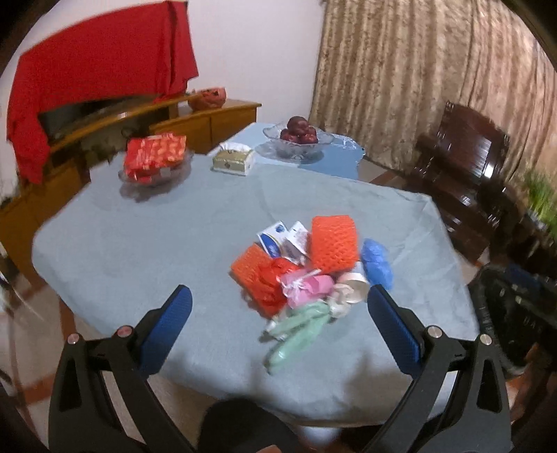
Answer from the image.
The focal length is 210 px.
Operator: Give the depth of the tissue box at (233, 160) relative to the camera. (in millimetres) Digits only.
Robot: 621
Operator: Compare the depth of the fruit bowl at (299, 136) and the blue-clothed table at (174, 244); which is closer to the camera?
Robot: blue-clothed table
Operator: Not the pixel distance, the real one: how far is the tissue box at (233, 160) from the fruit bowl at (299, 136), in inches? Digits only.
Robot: 11
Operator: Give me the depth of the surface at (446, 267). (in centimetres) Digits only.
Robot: 39
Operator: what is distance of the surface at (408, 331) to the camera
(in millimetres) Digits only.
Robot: 71
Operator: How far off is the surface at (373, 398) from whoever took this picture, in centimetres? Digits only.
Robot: 21
